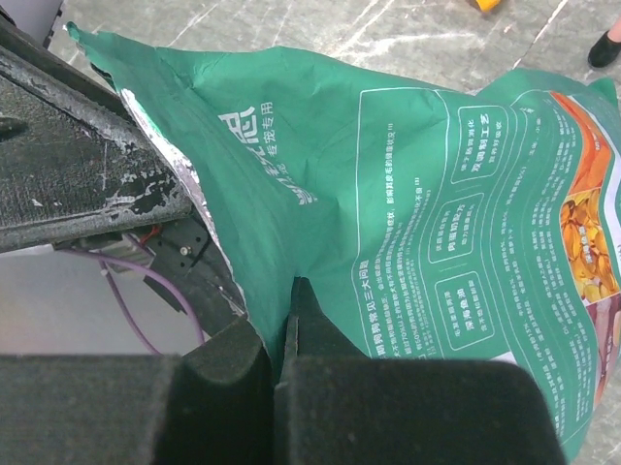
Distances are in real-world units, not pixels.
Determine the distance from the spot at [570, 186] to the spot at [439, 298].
92mm
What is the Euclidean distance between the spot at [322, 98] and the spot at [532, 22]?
326mm
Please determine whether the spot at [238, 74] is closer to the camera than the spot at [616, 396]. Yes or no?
yes
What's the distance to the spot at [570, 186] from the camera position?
202mm
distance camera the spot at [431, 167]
157mm
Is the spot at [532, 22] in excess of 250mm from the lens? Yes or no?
yes
